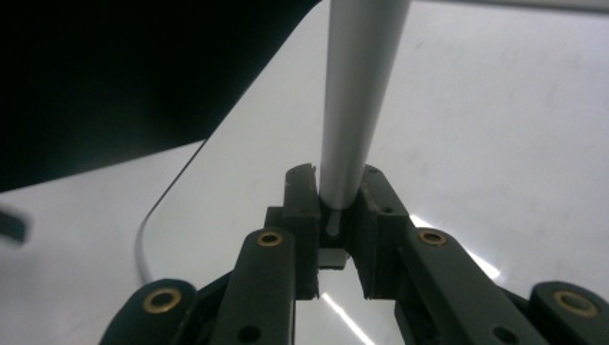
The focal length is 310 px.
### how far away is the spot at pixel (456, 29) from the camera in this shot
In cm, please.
20.4

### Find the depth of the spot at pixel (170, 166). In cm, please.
45.7

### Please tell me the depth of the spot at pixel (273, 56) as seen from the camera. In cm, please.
29.3

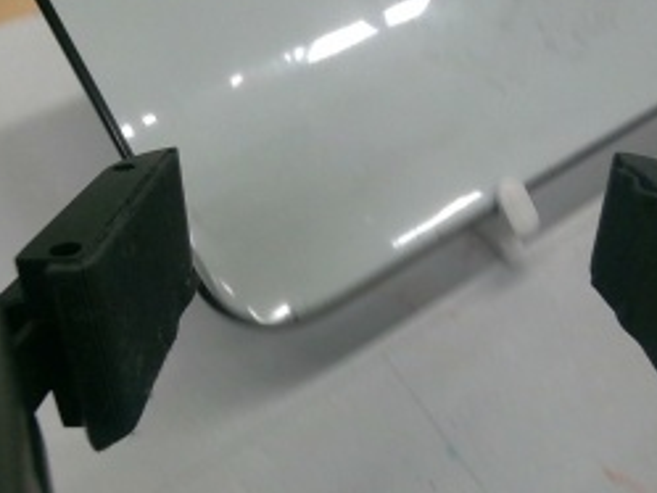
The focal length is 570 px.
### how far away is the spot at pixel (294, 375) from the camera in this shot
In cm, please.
21.4

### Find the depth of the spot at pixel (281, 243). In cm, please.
18.9

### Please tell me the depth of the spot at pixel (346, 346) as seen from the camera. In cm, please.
21.9

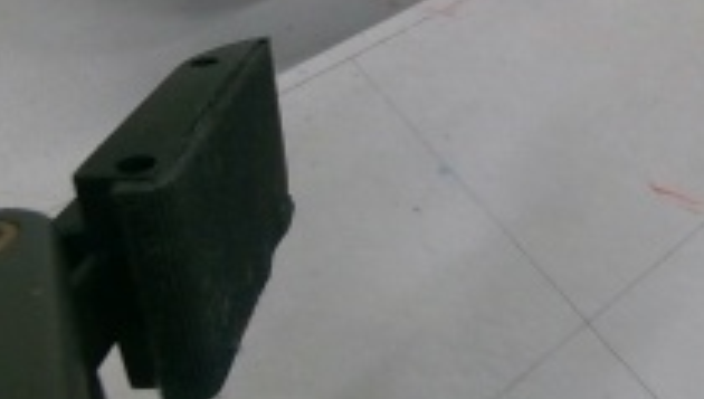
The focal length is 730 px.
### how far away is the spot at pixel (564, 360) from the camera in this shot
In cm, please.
15.2

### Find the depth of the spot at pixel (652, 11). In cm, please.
20.1

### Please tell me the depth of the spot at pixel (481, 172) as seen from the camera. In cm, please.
17.6

